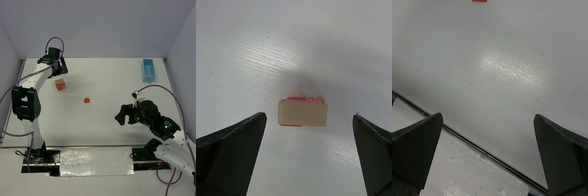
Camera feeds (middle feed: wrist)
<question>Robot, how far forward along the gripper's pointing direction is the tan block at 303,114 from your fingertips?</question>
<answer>3 centimetres</answer>
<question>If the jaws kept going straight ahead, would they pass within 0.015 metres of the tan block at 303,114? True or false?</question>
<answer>false</answer>
